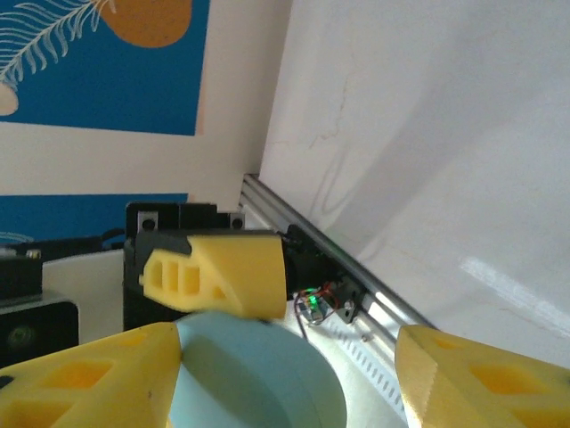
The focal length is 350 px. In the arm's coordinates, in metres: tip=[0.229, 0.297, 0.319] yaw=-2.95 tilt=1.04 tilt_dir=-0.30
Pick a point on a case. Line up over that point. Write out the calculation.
Case: at (258, 383)
Spot straight below the gripper: (288, 339)
Error right in the image ≈ 0.006 m (measured in the arm's xy plane; from this camera angle, the point appears left of the landing spot)
Error up in the image ≈ -0.006 m
Image right, in the arm's axes = (cos(yaw), sin(yaw)) = (cos(-2.95), sin(-2.95)) = (-0.982, -0.190)
Image up, in the arm's axes = (-sin(yaw), cos(yaw)) = (0.190, -0.982)
Move = error right × image right + error up × image up = 0.006 × (-0.982, -0.190) + (-0.006) × (0.190, -0.982) = (-0.007, 0.005) m
Target = tip + move = (0.229, 0.297) + (-0.007, 0.005) = (0.222, 0.302) m
Distance to move = √((-0.007)² + 0.005²) = 0.009 m
Already lined up (within 0.02 m)? 0.009 < 0.02, so yes
